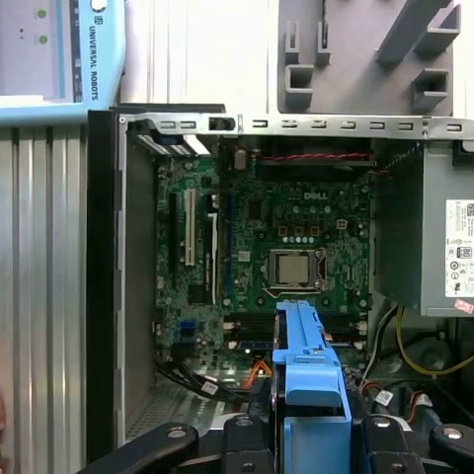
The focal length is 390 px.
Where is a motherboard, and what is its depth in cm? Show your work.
Location: (247, 242)
Opposite edges: (157, 262), (369, 262)
Apparent span = 369 - 157 = 212 px
Physical span ≈ 24.3 cm
Depth = focal length · physical span / apparent span = 390 · 24.3 / 212 = 44.7 cm
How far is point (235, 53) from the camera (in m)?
0.46
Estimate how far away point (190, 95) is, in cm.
45.8
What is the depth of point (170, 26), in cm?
45.7
